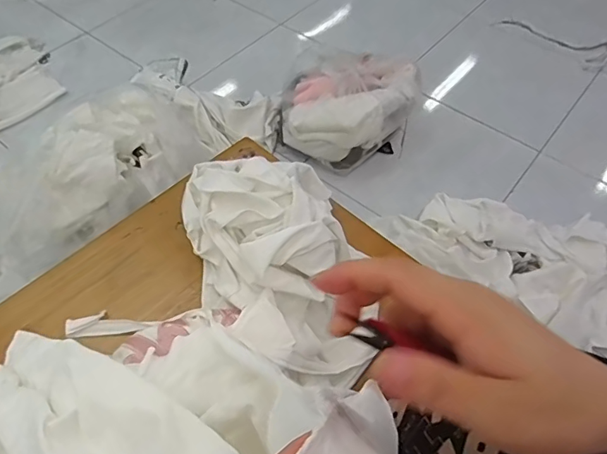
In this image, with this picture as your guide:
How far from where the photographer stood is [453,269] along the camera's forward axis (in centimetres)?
81.4

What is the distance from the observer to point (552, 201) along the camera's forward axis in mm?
1060

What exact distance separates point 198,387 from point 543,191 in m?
0.924

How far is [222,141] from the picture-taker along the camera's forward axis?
106.6 cm

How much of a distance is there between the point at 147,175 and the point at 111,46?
73.4 centimetres

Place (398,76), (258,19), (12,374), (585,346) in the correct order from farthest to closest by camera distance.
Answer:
1. (258,19)
2. (398,76)
3. (585,346)
4. (12,374)

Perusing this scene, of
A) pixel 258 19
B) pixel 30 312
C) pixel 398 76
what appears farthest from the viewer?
pixel 258 19

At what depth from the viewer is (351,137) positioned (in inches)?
38.28

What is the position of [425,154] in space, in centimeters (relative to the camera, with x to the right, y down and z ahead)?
(28.9, -17.3, 111.3)

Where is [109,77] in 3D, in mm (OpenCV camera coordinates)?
(-522, -401, 1224)

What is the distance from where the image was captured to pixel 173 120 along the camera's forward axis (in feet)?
3.048

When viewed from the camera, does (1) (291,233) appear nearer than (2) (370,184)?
Yes

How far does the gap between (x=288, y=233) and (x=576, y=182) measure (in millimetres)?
819

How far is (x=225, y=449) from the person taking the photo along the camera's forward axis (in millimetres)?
384

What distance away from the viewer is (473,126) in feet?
3.746

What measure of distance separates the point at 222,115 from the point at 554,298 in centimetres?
77.5

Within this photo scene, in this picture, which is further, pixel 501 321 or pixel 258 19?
pixel 258 19

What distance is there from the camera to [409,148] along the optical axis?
1111 mm

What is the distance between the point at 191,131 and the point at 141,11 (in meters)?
0.696

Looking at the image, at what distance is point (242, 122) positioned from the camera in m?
1.067

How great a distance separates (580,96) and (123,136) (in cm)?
121.3

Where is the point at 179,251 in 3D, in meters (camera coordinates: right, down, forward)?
(-0.181, 0.036, 0.663)

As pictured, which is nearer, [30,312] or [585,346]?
[30,312]
